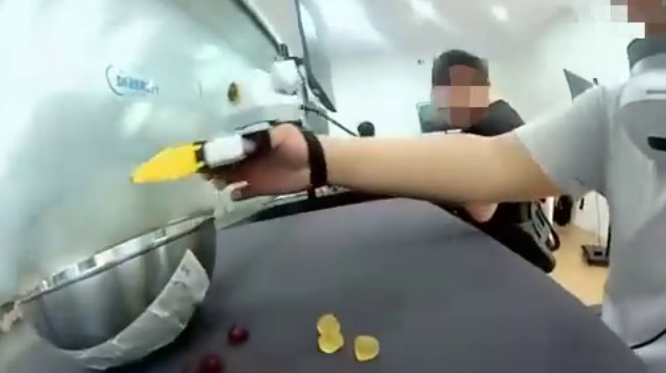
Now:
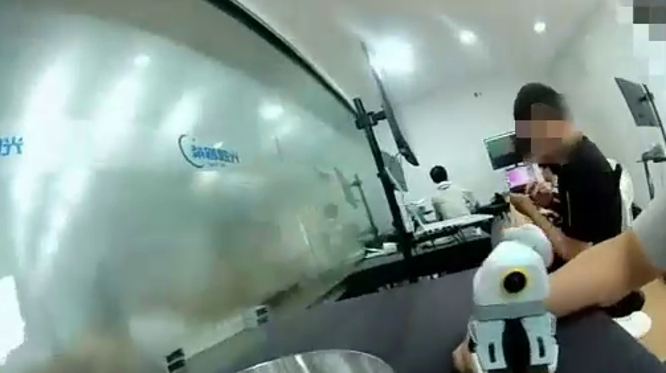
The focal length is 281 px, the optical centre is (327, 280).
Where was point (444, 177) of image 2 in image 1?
[371, 133]
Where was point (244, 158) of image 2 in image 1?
[164, 89]
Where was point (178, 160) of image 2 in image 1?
[102, 89]
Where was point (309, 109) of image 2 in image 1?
[241, 53]
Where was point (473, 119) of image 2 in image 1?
[410, 83]
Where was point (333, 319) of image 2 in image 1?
[227, 238]
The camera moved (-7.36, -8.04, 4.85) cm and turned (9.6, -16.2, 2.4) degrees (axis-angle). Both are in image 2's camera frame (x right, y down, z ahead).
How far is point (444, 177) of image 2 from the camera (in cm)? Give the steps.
Same point in image 1: (371, 133)
Lens distortion: too large to triangulate
Depth ≈ 283.6 cm
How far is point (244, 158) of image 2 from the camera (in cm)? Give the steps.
Same point in image 1: (164, 89)
Lens distortion: too large to triangulate
Depth ≈ 88.0 cm
